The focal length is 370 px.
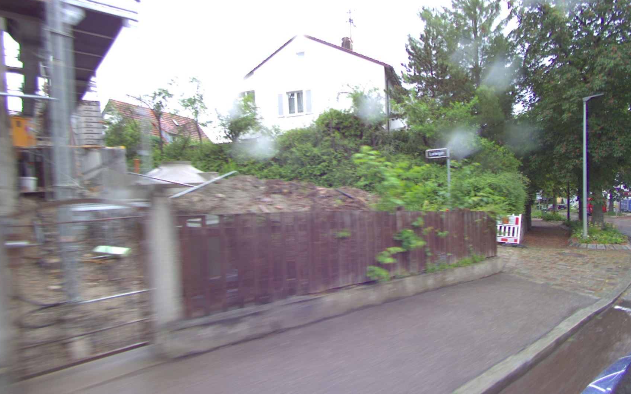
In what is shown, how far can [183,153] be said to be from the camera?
20.6 meters

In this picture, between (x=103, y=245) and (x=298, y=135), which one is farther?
(x=298, y=135)

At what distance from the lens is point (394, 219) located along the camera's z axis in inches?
206

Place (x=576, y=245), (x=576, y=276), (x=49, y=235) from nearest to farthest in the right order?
(x=49, y=235)
(x=576, y=276)
(x=576, y=245)

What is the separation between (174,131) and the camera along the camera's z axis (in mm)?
19691

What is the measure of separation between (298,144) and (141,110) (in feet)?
41.3

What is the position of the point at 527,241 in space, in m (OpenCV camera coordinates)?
(8.16, 1.64, 14.41)

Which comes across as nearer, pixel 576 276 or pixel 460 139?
pixel 576 276

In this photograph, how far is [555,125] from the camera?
1662 centimetres

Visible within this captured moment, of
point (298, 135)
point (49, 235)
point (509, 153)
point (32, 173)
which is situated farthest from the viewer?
point (298, 135)

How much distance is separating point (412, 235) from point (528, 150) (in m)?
14.0

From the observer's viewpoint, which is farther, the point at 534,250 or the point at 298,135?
the point at 298,135

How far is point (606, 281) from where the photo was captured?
7.24m

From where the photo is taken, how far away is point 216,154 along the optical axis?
18.9 metres

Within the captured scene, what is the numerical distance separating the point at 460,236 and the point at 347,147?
10.2 meters

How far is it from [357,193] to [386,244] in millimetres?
2585

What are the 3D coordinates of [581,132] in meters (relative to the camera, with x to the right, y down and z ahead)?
(10.84, -2.54, 15.42)

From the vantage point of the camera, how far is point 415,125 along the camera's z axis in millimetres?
14159

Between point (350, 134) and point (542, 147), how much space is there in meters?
8.35

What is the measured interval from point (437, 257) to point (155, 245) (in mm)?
4476

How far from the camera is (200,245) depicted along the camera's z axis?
10.7 ft

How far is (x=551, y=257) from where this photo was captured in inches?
409

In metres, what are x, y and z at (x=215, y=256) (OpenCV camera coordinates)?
(-1.43, 0.81, 5.20)
